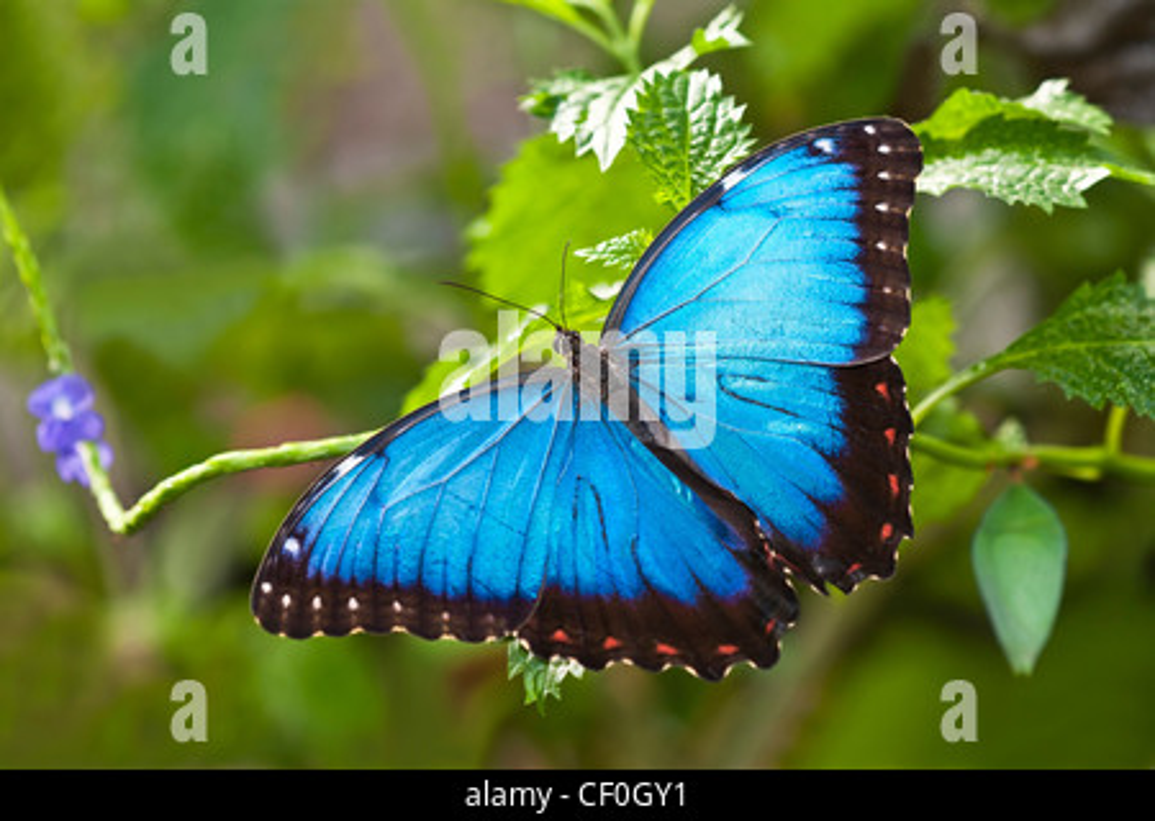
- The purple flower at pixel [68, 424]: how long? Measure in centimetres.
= 1.5
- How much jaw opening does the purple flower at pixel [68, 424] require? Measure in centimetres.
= 0.9
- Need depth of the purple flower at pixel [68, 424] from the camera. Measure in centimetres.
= 27.0
